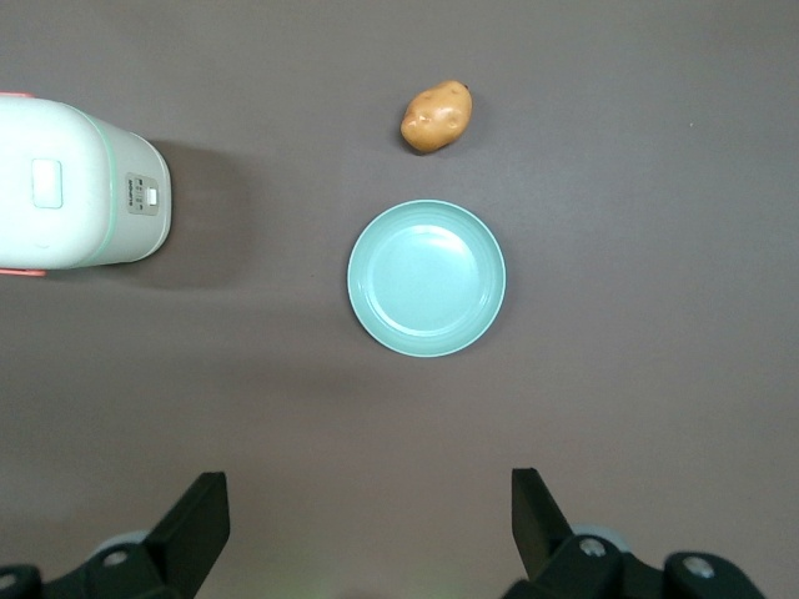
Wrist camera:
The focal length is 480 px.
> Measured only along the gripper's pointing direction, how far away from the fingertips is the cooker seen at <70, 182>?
Approximately 0.306 m
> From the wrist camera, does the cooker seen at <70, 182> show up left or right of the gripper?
Left
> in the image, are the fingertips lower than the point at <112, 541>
No
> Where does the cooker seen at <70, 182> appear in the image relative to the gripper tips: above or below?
Above
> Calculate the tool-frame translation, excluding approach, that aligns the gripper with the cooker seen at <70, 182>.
0.304 m to the left and 0.125 m up
